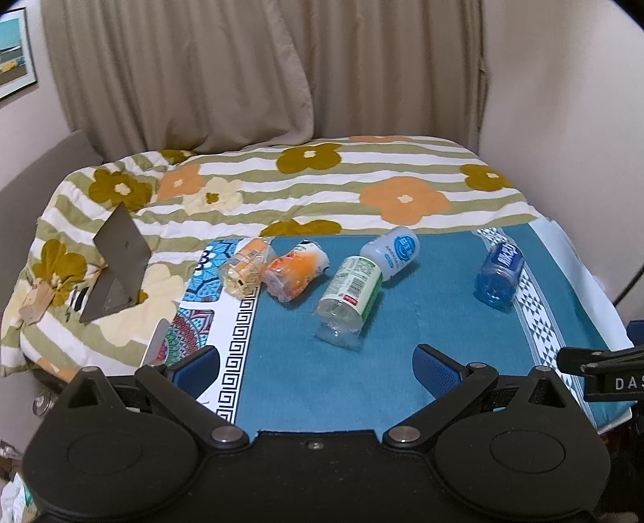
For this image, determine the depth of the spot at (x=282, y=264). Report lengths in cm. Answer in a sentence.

From the lens, the spot at (x=282, y=264) is about 40.6 cm away.

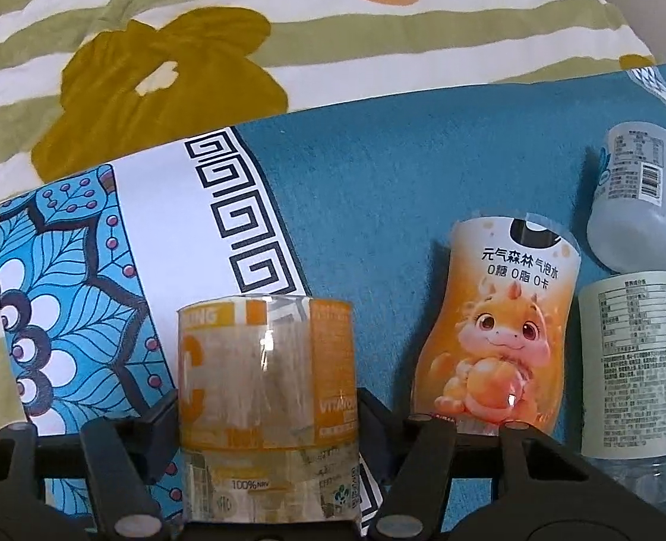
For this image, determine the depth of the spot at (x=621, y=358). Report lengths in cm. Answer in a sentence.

From the lens, the spot at (x=621, y=358) is about 16.5 cm away.

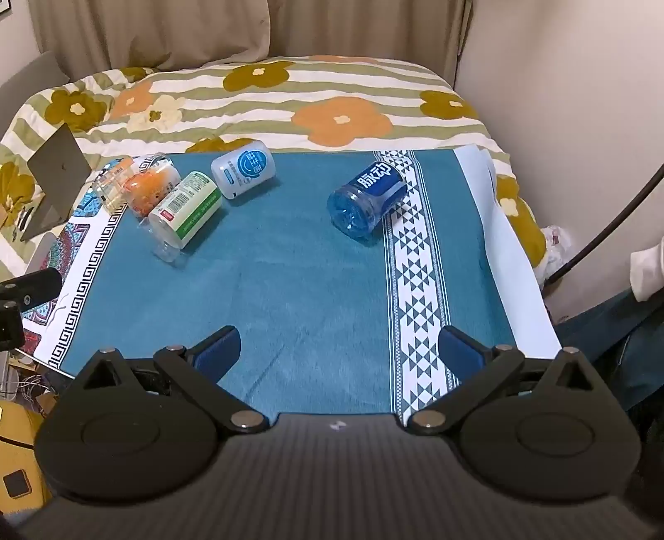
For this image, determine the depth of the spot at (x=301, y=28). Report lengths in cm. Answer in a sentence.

From the lens, the spot at (x=301, y=28) is about 112.4 cm away.

